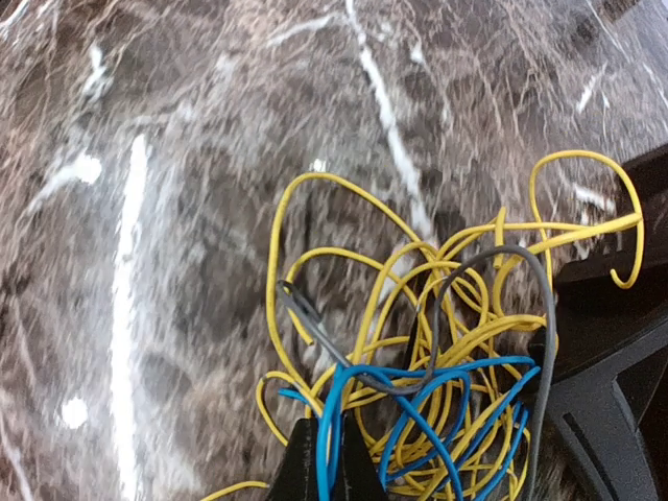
Prompt: After a quarter turn clockwise of the image, which of the marble at 161,122 or the small glare at 75,409 lies closer to the left edge?
Response: The small glare.

Prompt: From which side should air be blown at the marble at 161,122 to move it toward the photo's middle, left or right?
Response: Left.

Prompt: From the viewpoint of someone looking back toward the camera, is the marble at 161,122 on their left or right?
Response: Right.

